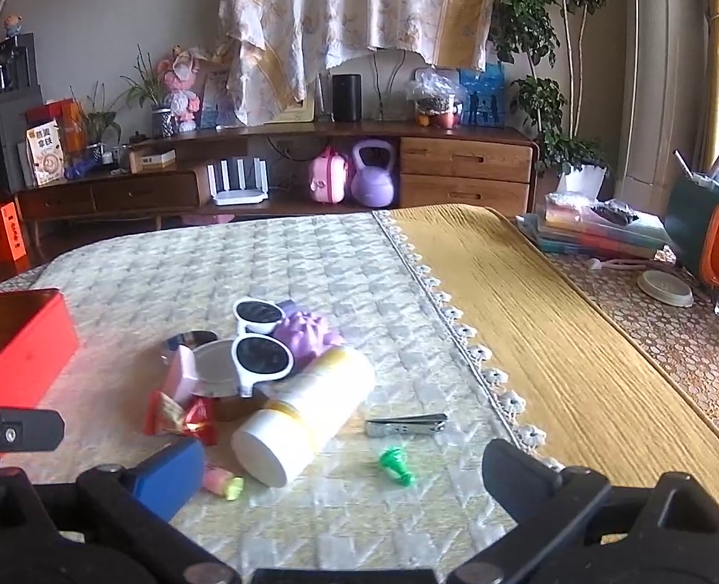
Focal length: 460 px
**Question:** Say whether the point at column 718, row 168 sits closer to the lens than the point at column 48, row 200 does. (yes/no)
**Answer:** Yes.

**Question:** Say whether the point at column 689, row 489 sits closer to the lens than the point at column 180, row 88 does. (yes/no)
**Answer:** Yes.

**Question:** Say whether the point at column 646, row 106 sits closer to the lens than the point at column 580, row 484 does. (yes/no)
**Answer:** No.

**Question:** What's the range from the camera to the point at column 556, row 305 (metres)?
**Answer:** Roughly 0.466 m.

